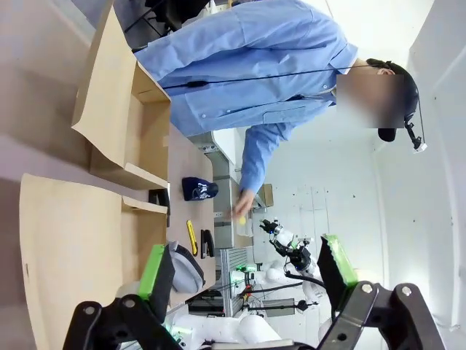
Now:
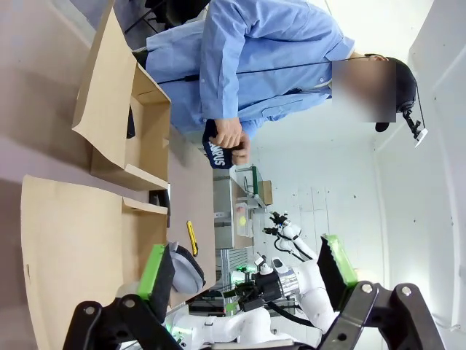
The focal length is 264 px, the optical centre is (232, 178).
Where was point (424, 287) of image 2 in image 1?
[424, 287]
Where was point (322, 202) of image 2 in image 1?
[322, 202]
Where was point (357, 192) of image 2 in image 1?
[357, 192]
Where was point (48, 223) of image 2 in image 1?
[47, 222]
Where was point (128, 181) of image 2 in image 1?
[128, 180]
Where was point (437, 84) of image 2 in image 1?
[437, 84]
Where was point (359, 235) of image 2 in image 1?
[358, 235]
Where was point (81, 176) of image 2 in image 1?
[80, 175]
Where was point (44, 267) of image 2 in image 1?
[43, 267]
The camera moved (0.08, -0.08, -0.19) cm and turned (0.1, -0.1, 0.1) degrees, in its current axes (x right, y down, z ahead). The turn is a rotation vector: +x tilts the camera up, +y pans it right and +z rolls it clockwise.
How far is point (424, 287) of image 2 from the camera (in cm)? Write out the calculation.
Match in image 1: (424, 287)
Lens distortion: too large to triangulate
Depth by eye ≈ 212.5 cm
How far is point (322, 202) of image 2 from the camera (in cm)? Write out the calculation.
Match in image 1: (322, 202)
Lens distortion: small
With the camera's turn undone = (322, 202) rotated by (-0.1, 0.1, -0.1) degrees = (323, 202)
Parallax in x = 323 - 322 = 1 px, too small to triangulate
Depth by eye ≈ 343.3 cm
